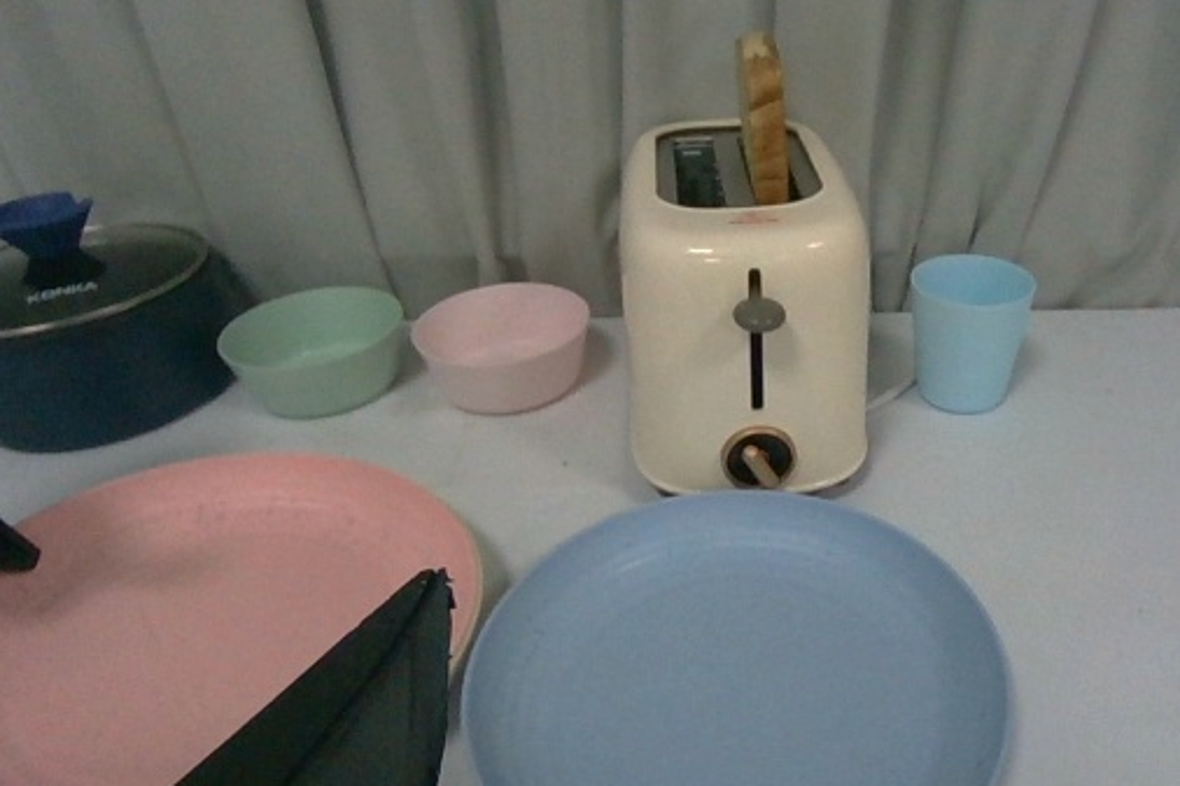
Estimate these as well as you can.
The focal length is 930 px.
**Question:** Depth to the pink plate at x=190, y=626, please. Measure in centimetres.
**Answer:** 44.7 cm.

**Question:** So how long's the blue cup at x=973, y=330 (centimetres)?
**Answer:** 10.6 cm.

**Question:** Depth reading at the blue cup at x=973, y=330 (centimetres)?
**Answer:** 56.5 cm.

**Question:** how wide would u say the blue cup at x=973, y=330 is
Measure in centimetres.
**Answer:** 6.8 cm.

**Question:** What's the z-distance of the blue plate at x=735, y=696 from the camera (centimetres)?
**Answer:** 40.8 cm.

